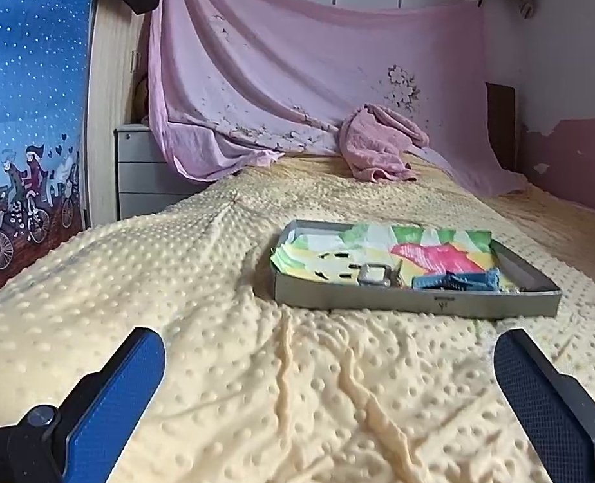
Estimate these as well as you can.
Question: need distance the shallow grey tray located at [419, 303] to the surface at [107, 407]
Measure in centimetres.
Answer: About 36.6 centimeters

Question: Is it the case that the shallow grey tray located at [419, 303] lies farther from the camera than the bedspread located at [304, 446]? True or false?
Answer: True

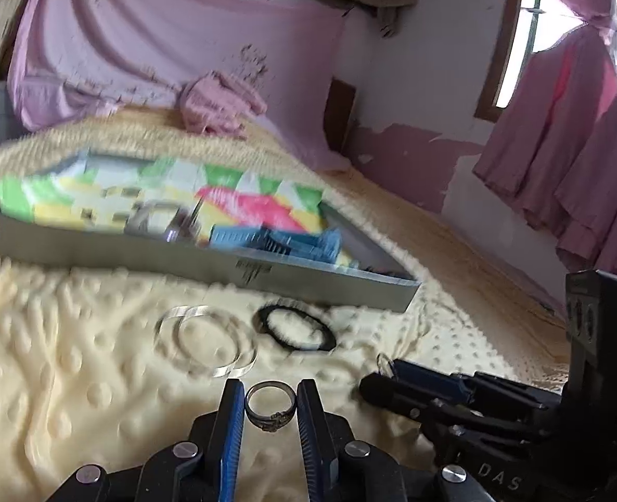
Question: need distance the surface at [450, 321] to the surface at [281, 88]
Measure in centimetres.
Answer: About 159.0 centimeters

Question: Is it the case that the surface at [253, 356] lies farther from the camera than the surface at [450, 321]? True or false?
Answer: False

